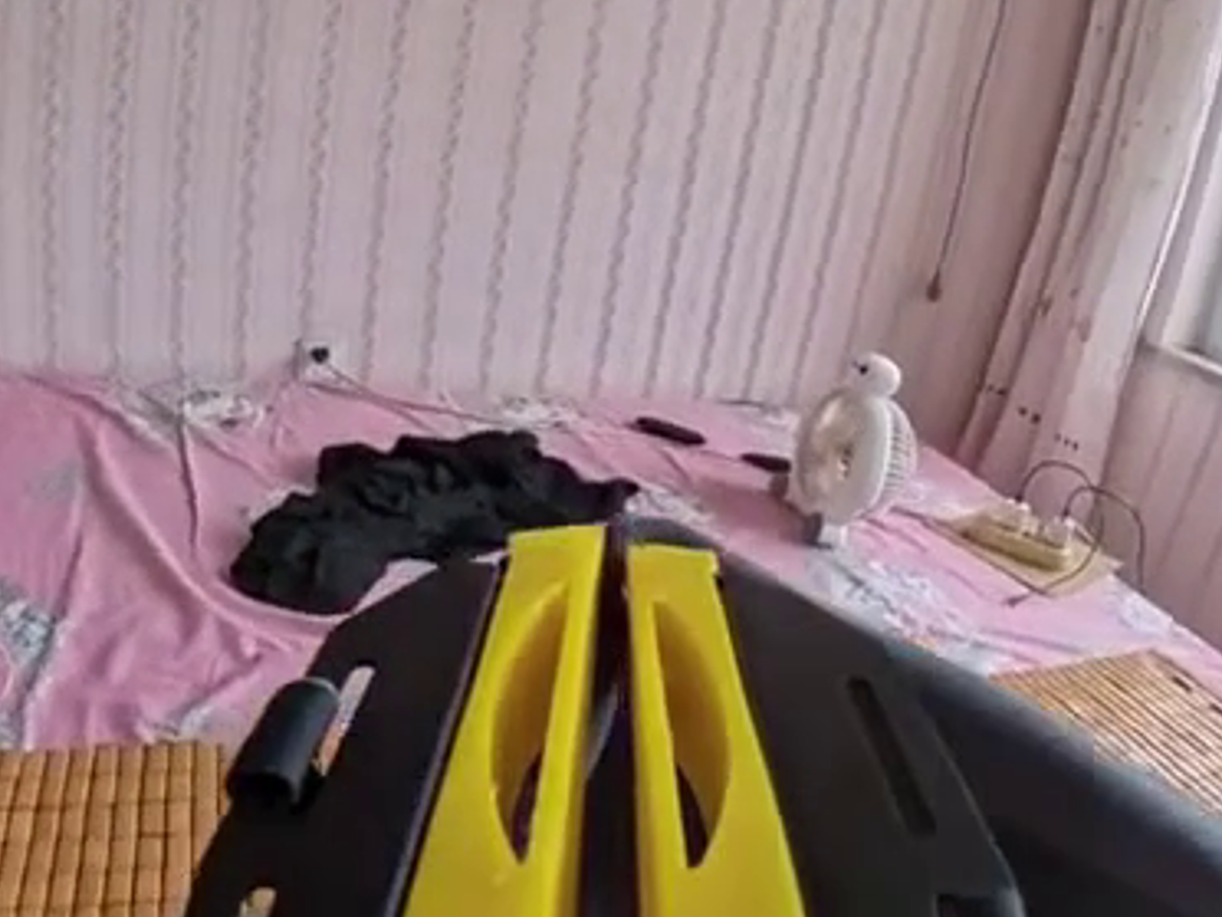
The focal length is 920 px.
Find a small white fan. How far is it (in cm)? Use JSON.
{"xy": [852, 451], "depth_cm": 167.3}
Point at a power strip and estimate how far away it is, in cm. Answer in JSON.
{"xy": [1029, 534], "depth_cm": 183.0}
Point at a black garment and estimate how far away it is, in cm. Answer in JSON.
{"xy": [422, 501], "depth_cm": 148.4}
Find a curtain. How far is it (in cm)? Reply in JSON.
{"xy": [1151, 11], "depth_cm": 205.1}
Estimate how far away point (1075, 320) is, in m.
2.367
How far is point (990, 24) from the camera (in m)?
2.202
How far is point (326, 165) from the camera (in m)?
1.869
